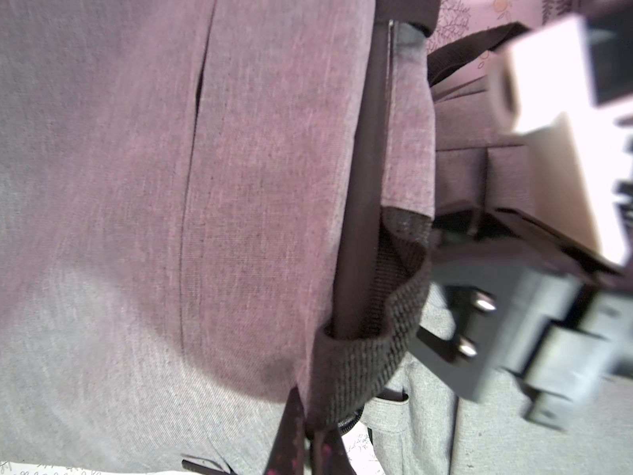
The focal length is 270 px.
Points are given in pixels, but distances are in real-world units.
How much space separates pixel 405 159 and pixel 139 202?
0.11 m

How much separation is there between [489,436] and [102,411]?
305mm

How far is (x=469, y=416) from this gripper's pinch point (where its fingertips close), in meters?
0.23

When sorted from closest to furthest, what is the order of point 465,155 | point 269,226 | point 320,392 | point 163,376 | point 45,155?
point 320,392
point 269,226
point 163,376
point 45,155
point 465,155

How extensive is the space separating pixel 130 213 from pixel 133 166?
1.9cm

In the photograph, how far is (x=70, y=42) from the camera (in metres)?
0.15

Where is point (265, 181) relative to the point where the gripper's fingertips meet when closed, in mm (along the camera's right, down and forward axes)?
(-17, -71, 2)

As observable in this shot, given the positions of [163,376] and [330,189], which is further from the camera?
[163,376]

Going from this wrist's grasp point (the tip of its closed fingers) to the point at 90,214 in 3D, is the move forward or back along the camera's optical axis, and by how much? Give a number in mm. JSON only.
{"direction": "forward", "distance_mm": 30}

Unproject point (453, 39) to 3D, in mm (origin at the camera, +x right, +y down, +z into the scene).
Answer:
(118, -159, 232)

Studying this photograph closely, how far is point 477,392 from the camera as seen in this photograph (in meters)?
0.12

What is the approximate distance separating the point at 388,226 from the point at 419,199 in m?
0.01

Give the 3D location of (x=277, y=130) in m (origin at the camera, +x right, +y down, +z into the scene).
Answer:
(-0.014, -0.035, 0.094)

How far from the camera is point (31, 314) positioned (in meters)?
0.13

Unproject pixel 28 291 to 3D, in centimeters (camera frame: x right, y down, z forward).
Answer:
(-14.3, 2.5, 12.9)

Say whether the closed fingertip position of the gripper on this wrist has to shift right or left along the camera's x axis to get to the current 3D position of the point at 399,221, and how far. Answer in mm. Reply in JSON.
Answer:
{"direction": "right", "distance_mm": 29}

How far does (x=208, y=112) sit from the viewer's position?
10.1 cm

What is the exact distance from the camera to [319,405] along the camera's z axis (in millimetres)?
76

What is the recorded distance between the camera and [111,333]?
12.0 cm

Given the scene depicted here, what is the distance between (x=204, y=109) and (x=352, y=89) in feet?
0.18

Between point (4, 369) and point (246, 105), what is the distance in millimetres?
177

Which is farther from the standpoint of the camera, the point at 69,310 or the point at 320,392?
the point at 69,310

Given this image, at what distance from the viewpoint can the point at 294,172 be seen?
0.09 meters

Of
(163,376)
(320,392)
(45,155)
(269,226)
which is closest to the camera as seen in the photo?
(320,392)

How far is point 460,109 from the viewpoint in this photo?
0.19 metres

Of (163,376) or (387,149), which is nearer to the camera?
(387,149)

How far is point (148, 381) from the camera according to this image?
0.12 metres
